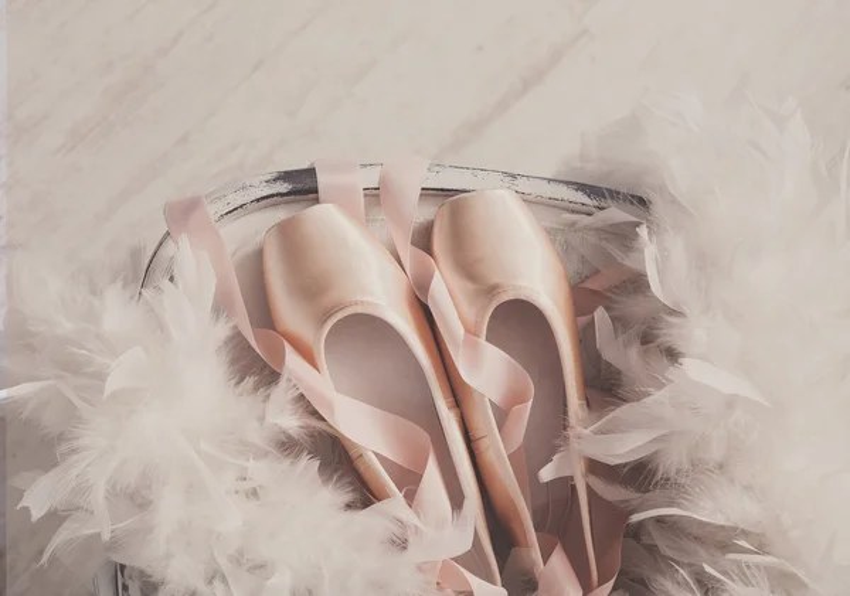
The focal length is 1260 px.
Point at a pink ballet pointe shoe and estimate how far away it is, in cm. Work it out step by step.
Position in the image: (548, 351)
Edge pixels: (478, 193), (585, 592)
Size in the image = √((585 - 478)² + (592 - 193)²) = 413 px
True size ≈ 21.5 cm
Depth = focal length · true size / size in the image = 1260 · 21.5 / 413 = 65.6 cm
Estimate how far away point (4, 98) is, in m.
0.760
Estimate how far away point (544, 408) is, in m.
0.674
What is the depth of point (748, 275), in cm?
61.9
